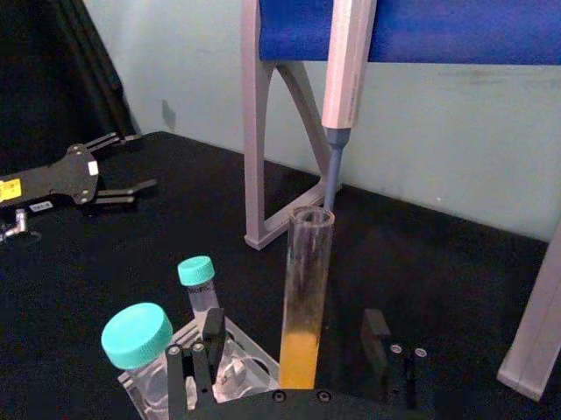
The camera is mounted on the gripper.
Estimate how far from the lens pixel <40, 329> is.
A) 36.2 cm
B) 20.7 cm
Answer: A
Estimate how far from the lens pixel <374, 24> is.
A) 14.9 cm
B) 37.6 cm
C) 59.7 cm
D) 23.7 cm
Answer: D
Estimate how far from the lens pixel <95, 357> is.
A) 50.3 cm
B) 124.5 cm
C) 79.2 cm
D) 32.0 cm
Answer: D
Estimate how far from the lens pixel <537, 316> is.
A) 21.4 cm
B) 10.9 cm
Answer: A
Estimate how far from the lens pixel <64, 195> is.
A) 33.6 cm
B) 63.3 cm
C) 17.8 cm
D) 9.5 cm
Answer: A
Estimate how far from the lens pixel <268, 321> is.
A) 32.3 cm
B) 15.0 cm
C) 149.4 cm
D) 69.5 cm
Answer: A
